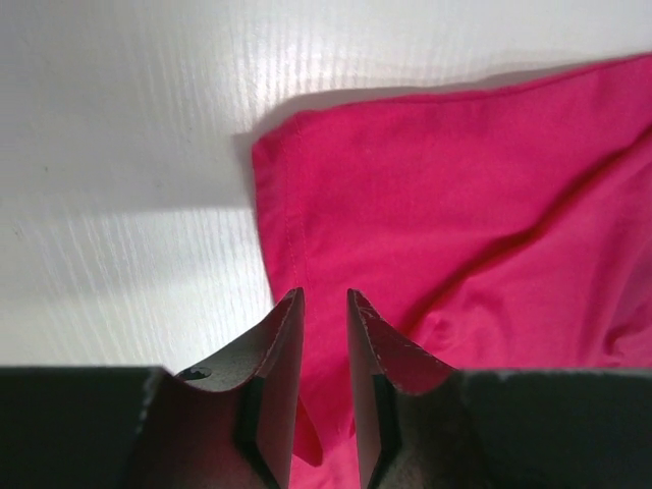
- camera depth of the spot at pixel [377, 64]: 15.2 cm.
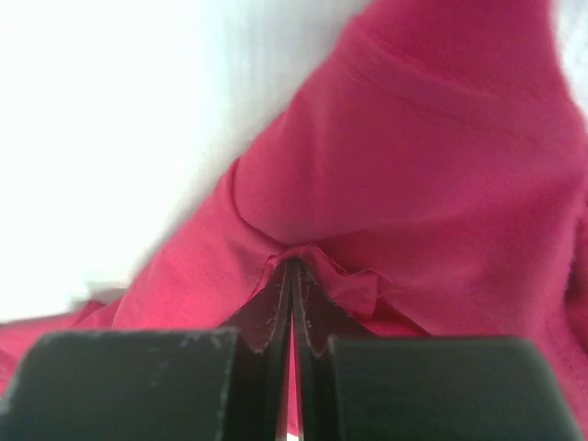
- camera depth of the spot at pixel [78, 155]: 16.2 cm.
